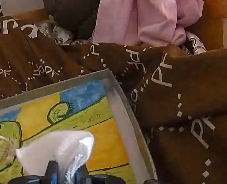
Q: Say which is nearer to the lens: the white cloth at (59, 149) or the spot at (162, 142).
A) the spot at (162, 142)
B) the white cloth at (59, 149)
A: B
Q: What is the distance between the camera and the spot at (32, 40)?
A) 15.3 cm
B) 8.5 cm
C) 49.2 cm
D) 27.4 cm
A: C
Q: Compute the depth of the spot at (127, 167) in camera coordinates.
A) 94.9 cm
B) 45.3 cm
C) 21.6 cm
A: C
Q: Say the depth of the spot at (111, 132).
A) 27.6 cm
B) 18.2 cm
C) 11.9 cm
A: A
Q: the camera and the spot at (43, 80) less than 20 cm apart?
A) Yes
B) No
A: B
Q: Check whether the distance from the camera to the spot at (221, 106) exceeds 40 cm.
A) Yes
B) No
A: B
